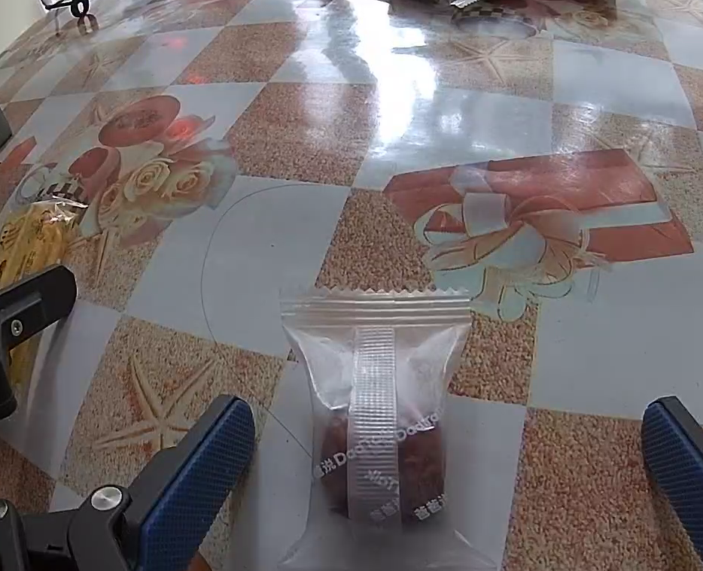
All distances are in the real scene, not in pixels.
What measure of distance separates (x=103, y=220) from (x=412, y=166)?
0.425 feet

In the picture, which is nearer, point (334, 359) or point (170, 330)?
point (334, 359)

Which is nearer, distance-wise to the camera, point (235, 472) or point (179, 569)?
point (179, 569)

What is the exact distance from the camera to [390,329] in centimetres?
11.4

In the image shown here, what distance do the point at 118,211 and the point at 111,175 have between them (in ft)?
0.091

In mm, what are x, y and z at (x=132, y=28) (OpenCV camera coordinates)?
(-183, -193, 295)

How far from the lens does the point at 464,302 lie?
124 millimetres

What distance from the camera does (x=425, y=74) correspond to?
190 millimetres

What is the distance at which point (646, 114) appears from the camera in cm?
15.8

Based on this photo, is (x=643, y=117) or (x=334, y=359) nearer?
(x=334, y=359)

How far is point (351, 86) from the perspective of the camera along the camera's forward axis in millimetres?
194

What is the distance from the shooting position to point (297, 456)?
114mm

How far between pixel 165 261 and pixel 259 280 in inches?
1.58

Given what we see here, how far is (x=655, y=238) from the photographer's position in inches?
4.99

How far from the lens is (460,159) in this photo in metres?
0.158

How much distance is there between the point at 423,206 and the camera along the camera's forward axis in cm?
14.9

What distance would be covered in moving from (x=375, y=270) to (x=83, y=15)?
45.9cm

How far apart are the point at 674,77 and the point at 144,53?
31.6cm

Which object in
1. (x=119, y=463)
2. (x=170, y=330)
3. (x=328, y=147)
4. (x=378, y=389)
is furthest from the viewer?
(x=328, y=147)

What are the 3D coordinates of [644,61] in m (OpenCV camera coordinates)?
(0.143, -0.115, 0.180)

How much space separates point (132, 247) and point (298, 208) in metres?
0.068

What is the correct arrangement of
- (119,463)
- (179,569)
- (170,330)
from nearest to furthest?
(179,569) → (119,463) → (170,330)

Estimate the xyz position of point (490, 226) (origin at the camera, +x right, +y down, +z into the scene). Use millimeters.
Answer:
(43, -19, 140)
